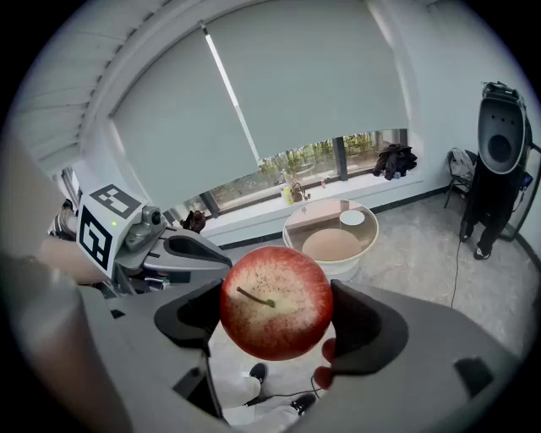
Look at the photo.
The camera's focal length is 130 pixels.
Give the 3D distance separating the apple near (275,296) and the table near (287,232). Use metres. Answer in JSON.
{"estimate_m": 0.87}

Depth of the spot at pixel (254,181) from the viewer in metres? Answer in JSON.
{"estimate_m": 1.61}

Is the apple near (275,296) nearer the camera than the table near (287,232), or is it the reverse? Answer in JSON.
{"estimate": "apple"}

